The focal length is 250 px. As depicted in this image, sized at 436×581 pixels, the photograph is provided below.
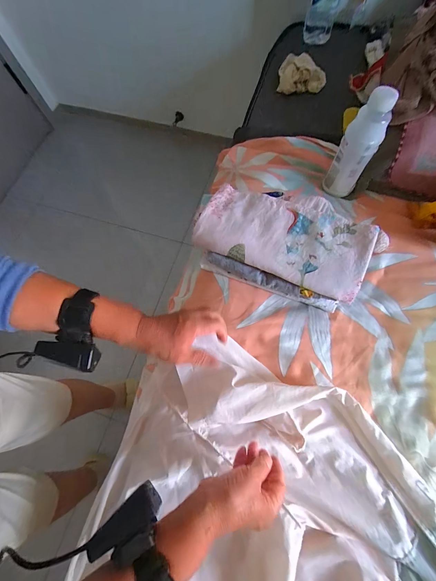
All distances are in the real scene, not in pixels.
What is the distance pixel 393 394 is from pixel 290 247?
0.30m

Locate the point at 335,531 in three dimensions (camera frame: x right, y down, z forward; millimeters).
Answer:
(169, 345, 362)

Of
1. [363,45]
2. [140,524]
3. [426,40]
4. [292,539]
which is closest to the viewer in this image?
[140,524]

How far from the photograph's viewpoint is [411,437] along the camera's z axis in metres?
0.40

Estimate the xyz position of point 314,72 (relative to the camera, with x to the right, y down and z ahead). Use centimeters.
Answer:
(25.1, -56.7, 65.7)

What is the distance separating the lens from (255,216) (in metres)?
0.44

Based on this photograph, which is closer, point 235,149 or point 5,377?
point 5,377

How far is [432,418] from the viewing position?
40.9 cm

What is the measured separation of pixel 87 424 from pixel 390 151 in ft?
3.92

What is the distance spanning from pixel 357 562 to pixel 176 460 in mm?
276

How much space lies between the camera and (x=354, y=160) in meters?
0.47

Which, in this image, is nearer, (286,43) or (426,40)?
(426,40)

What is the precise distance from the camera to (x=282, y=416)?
38.0 cm

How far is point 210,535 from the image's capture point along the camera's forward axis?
0.852 feet

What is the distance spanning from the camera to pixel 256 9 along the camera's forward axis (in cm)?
61.5

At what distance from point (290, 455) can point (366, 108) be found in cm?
57.8

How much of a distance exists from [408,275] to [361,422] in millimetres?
287

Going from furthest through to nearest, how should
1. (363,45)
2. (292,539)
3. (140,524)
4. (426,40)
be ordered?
(363,45) → (426,40) → (292,539) → (140,524)

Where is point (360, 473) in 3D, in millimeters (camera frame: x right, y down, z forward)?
(214, 275, 382)

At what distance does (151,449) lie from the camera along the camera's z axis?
1.371ft

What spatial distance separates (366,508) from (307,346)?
0.776 feet

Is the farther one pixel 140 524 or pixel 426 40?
pixel 426 40

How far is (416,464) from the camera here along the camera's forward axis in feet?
1.27
